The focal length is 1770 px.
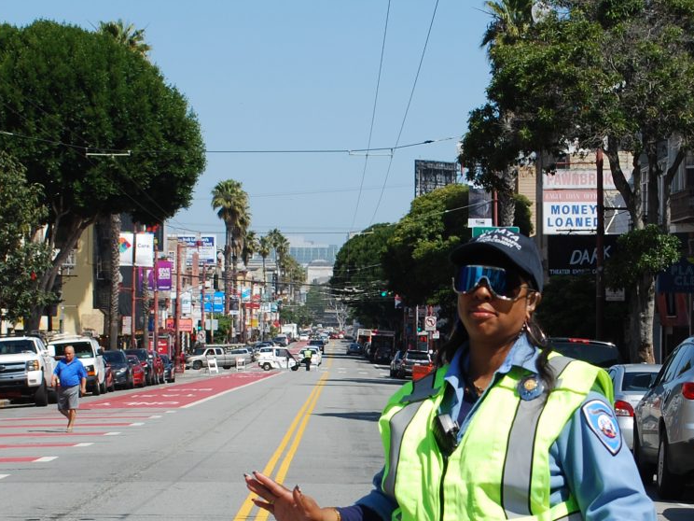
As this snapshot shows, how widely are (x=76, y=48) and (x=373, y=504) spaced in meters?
63.2

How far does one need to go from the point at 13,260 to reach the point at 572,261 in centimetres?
2136

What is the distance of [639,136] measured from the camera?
117 feet

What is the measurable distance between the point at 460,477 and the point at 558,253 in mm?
48763

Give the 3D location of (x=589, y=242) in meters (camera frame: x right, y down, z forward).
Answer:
(7.21, -0.54, 52.46)

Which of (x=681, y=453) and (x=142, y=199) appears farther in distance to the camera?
(x=142, y=199)

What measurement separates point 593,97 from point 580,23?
4.82 feet

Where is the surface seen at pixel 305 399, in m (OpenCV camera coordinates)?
(-1.16, 3.89, 49.80)

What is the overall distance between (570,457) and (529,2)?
6486cm

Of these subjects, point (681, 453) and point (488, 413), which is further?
point (681, 453)

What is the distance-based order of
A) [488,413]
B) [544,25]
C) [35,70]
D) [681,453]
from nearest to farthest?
1. [488,413]
2. [681,453]
3. [544,25]
4. [35,70]

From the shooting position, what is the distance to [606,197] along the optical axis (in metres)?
67.9

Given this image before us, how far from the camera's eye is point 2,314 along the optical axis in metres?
64.3

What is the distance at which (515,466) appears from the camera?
4.06 m

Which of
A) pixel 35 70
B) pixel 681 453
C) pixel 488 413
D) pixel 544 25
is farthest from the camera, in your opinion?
pixel 35 70

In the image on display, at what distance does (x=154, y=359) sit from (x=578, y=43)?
42740 mm

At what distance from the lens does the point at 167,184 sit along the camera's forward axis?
6916 cm

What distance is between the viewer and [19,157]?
65.4 m

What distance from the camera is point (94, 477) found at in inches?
833

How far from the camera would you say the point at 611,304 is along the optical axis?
56.8 m

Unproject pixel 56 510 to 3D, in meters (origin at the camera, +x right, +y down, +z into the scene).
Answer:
(-2.79, 2.40, 17.14)

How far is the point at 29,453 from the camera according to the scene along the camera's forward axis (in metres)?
26.1
